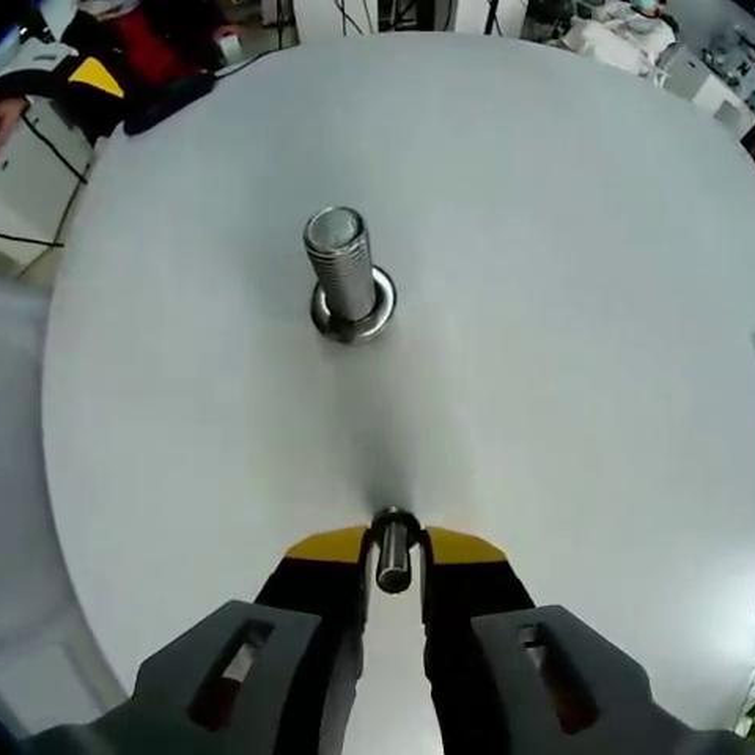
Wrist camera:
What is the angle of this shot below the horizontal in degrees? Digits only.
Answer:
78
